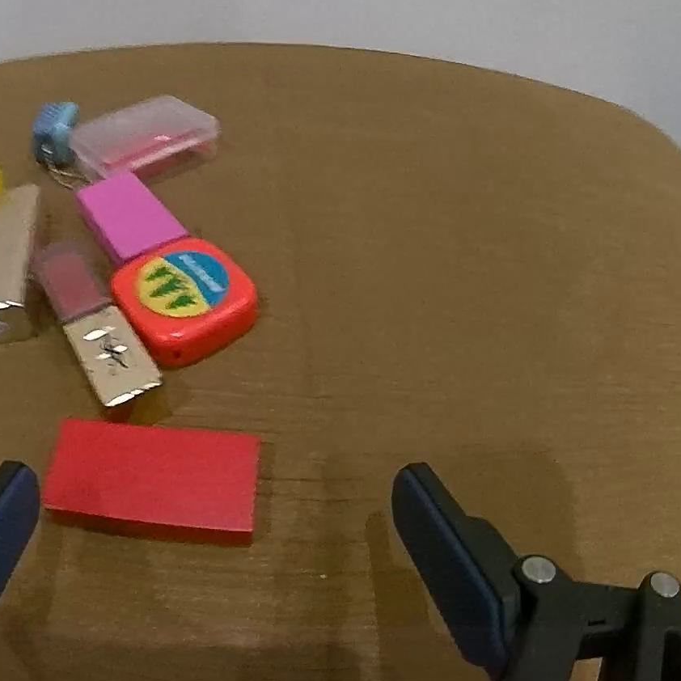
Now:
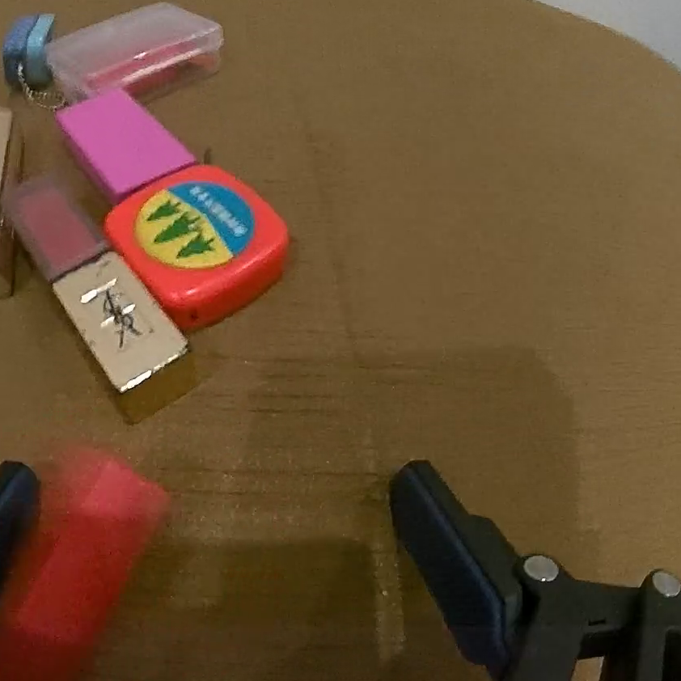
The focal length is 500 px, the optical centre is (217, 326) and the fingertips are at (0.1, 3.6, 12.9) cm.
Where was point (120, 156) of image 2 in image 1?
[127, 228]
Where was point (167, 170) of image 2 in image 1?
[164, 241]
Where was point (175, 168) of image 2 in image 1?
[170, 239]
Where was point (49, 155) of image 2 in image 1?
[70, 225]
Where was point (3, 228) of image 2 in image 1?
[30, 281]
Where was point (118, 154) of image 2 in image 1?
[125, 227]
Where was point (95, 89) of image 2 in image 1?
[109, 171]
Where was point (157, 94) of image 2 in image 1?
[161, 176]
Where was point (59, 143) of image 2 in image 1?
[78, 215]
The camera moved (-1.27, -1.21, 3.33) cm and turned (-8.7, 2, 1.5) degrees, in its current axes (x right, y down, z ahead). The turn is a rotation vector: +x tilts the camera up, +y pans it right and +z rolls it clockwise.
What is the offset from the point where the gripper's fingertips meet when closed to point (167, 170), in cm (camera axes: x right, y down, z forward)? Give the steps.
In image 1: (164, 241)
Lens distortion: small
With the camera's turn undone = (164, 241) rotated by (8.7, -2, -1.5) degrees = (141, 161)
Disparity in x = 141 − 167 = -26 px
Pixels from centre = 141 − 217 = -76 px
Depth = (focal length × move right − pixels from centre × move ahead) ÷ disparity = (500 × (-1.27) − (-76) × 3.33) ÷ (-26) = (-635 − (-253.08)) ÷ (-26) = -381.92 ÷ (-26) = 14.7 cm
Right of the camera ≈ -1.5 cm
Down from the camera ≈ -4.8 cm
Offset = (right, down, depth) − fingertips = (-1.5, -4.8, 14.7) − (0.1, 3.6, 12.9) = (-1.6, -8.4, 1.8) cm
Between the fingers? no
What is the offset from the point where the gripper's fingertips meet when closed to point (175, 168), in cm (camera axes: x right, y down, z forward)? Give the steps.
In image 1: (170, 239)
Lens distortion: small
With the camera's turn undone = (170, 239) rotated by (8.7, -2, -1.5) degrees = (147, 159)
Disparity in x = 147 − 175 = -28 px
Pixels from centre = 147 − 217 = -70 px
Depth = (focal length × move right − pixels from centre × move ahead) ÷ disparity = (500 × (-1.27) − (-70) × 3.33) ÷ (-28) = (-635 − (-233.1)) ÷ (-28) = -401.9 ÷ (-28) = 14.4 cm
Right of the camera ≈ -1.3 cm
Down from the camera ≈ -4.7 cm
Offset = (right, down, depth) − fingertips = (-1.3, -4.7, 14.4) − (0.1, 3.6, 12.9) = (-1.4, -8.3, 1.5) cm
Between the fingers? no
